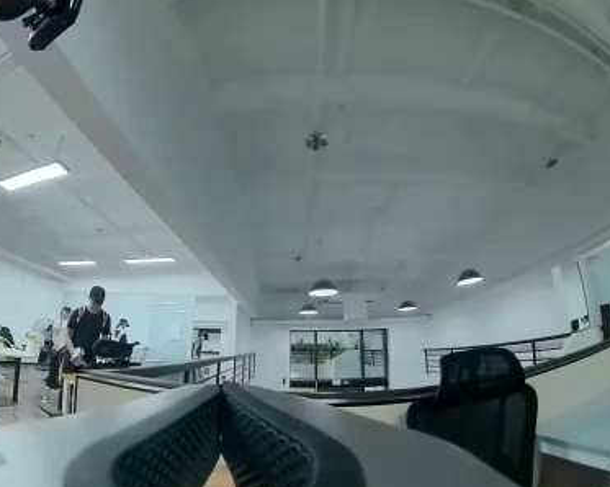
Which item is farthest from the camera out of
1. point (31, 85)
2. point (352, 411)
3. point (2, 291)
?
point (2, 291)

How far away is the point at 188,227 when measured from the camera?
77.23 inches

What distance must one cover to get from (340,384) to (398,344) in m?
2.041

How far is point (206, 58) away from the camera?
191.3 cm

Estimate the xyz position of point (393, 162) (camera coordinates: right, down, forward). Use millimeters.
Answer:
(1285, -1140, 3598)

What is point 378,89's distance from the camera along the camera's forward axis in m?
2.517

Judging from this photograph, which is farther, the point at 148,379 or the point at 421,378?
the point at 421,378

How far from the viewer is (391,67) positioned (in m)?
2.290

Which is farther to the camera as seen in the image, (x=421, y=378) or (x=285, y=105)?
(x=421, y=378)

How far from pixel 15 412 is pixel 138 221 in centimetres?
410.5

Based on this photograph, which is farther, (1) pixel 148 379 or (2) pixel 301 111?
(2) pixel 301 111

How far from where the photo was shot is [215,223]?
259.2cm

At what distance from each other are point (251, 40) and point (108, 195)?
11.549 feet

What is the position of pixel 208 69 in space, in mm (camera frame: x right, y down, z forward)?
(-808, -1714, 2017)

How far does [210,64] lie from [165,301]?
5.078 meters

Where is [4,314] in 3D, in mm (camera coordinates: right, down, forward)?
(-6325, 1478, 2609)

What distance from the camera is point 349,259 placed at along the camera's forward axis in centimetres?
641.8

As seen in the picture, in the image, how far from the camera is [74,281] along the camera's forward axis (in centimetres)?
475.6

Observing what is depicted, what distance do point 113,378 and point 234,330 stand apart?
4629 mm

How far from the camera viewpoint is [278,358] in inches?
253.28

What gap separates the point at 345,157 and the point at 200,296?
4.369 metres

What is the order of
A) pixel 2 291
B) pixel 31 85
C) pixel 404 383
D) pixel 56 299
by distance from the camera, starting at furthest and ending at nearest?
pixel 404 383 > pixel 56 299 > pixel 2 291 > pixel 31 85

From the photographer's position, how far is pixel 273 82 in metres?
2.308
